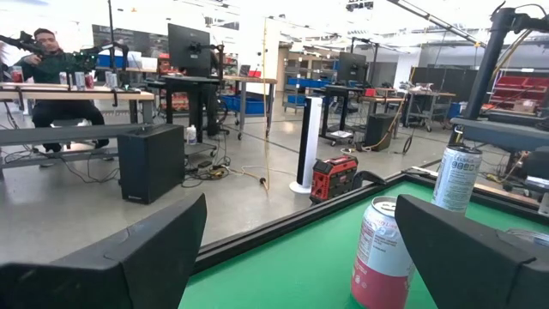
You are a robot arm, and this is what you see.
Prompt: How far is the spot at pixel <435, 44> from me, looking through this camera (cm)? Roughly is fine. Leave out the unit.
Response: 471

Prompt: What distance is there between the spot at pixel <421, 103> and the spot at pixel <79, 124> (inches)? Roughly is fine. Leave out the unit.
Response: 195

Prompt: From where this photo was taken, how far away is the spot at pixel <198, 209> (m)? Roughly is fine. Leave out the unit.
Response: 0.10

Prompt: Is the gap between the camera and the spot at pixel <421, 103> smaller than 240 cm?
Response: No.

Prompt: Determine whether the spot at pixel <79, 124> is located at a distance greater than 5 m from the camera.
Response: No.

